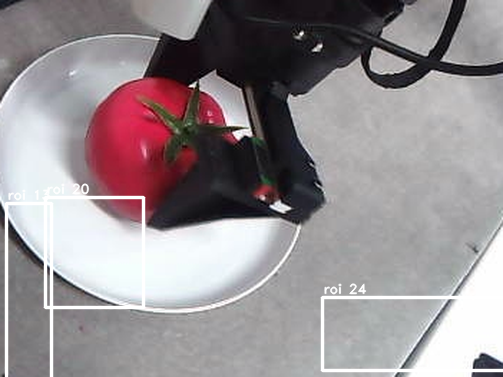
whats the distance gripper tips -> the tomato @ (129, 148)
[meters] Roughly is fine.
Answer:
0.22
